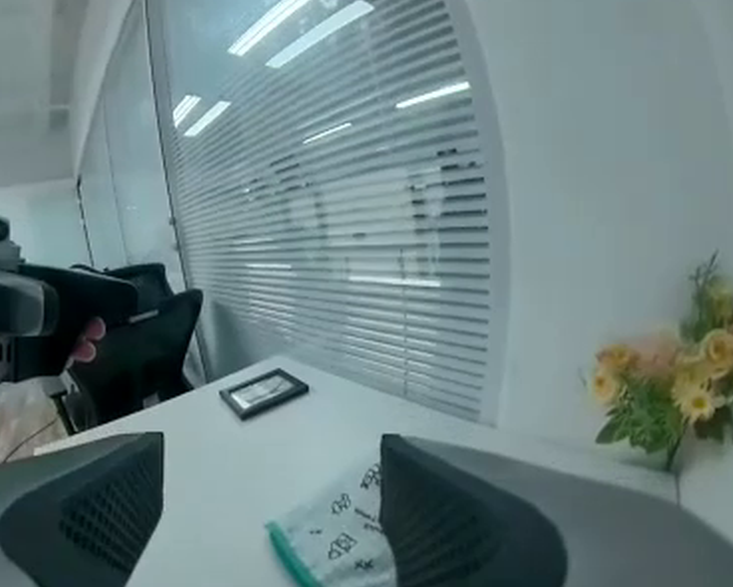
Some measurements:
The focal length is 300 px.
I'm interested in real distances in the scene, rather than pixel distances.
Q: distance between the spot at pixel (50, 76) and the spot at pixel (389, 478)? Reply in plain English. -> A straight line from the spot at pixel (50, 76) to the spot at pixel (389, 478) would be 451.1 centimetres long.
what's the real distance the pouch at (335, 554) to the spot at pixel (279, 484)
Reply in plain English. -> Measured point to point, the pouch at (335, 554) and the spot at pixel (279, 484) are 14.1 centimetres apart.
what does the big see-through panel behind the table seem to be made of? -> glass, by the look of it
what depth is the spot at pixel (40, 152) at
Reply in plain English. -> Relative to the camera, the spot at pixel (40, 152) sits at a depth of 231.8 centimetres.
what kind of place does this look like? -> it looks like an office with glass partitions and blinds.
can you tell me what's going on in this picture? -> a gripper with two dark jaws is held over a white table with a small dark picture frame and a pale patterned cloth or pouch with a green edge. there's a bunch of yellow and peach flowers on the right and a black chair on the left. behind the table is a glass partition with blinds, and some fingers show by a dark device at the left.
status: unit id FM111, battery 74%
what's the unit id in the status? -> it's FM111
